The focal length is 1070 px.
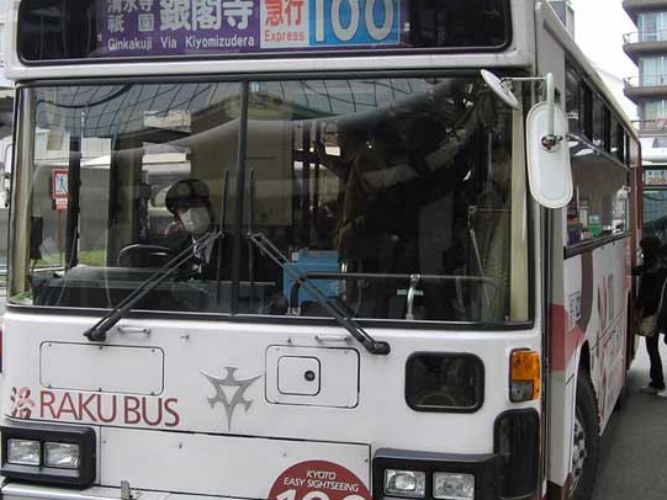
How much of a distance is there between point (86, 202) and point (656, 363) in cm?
796

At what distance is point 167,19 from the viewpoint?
15.1 feet

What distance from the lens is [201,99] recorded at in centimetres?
453

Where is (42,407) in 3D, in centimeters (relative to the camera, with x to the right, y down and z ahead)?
(-125, 68, 460)

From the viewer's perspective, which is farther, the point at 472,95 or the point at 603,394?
the point at 603,394

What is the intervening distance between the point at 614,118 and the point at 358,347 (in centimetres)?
498

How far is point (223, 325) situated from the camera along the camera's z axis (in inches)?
171

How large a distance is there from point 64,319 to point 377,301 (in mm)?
1372

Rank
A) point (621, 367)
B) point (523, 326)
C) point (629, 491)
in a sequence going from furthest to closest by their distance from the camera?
point (621, 367) > point (629, 491) > point (523, 326)

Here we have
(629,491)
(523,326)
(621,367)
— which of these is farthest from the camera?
(621,367)

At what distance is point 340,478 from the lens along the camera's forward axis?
13.8 feet

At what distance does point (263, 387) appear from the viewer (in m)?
4.30

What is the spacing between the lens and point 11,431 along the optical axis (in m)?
4.63

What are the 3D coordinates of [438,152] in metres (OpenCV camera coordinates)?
(0.42, -0.39, 4.25)

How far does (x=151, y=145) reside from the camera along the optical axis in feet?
15.3

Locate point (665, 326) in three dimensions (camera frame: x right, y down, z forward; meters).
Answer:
(3.15, 0.73, 10.19)

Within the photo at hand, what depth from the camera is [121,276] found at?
15.3 ft

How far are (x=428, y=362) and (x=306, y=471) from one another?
649 mm

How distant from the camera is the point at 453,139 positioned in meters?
4.24

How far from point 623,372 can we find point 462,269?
6174mm

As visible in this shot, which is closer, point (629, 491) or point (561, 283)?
point (561, 283)

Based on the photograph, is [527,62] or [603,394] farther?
[603,394]

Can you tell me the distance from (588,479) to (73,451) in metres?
3.01
